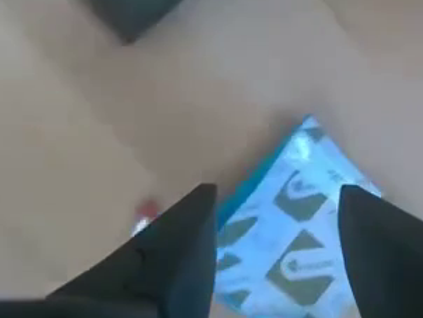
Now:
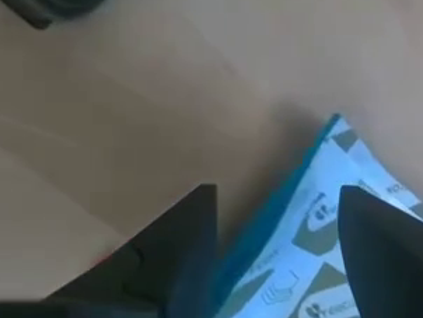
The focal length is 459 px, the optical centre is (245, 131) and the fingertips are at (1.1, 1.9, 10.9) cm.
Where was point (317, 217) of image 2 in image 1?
[294, 189]
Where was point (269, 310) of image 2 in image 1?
[256, 254]
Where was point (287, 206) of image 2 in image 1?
[265, 170]
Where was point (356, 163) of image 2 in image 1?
[323, 151]
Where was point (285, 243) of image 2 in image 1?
[266, 200]
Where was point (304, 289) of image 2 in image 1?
[285, 246]
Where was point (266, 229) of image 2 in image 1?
[252, 184]
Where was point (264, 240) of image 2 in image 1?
[247, 192]
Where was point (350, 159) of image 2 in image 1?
[319, 148]
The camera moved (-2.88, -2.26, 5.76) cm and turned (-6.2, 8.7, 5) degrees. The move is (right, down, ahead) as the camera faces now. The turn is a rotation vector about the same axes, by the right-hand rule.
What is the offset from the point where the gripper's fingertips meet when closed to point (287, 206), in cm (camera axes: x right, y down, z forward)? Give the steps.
Same point in image 1: (265, 170)
Lens distortion: small
Without the rotation = (265, 170) rotated by (6.2, -8.7, -5) degrees = (196, 121)
Disparity in x = 196 - 287 = -91 px
Pixels from centre = 196 - 245 = -49 px
Depth = (focal length * move right - pixels from centre * move ahead) / disparity = (459 * (-2.88) - (-49) * 5.76) / (-91) = (-1321.92 - (-282.24)) / (-91) = -1039.68 / (-91) = 11.4 cm
Right of the camera = (x - centre x) * depth / focal length = (287 - 245) * 11.4 / 459 = 1.0 cm
Down from the camera = (y - centre y) * depth / focal length = (206 - 131) * 11.4 / 459 = 1.9 cm
From the fingertips = (right, down, depth) - fingertips = (1.0, 1.9, 11.4) - (1.1, 1.9, 10.9) = (-0.1, 0.0, 0.5) cm
If I closed now, would that point be between the fingertips? yes
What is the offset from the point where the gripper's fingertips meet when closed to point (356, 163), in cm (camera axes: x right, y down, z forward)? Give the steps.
Same point in image 1: (323, 151)
Lens distortion: small
Without the rotation = (323, 151) rotated by (6.2, -8.7, -5) degrees = (252, 98)
Disparity in x = 252 - 356 = -104 px
Pixels from centre = 252 - 245 = 7 px
Depth = (focal length * move right - pixels from centre * move ahead) / disparity = (459 * (-2.88) - 7 * 5.76) / (-104) = (-1321.92 - 40.32) / (-104) = -1362.24 / (-104) = 13.1 cm
Right of the camera = (x - centre x) * depth / focal length = (356 - 245) * 13.1 / 459 = 3.2 cm
Down from the camera = (y - centre y) * depth / focal length = (163 - 131) * 13.1 / 459 = 0.9 cm
From the fingertips = (right, down, depth) - fingertips = (3.2, 0.9, 13.1) - (1.1, 1.9, 10.9) = (2.1, -1.0, 2.2) cm
If I closed now, would that point be between the fingertips? no
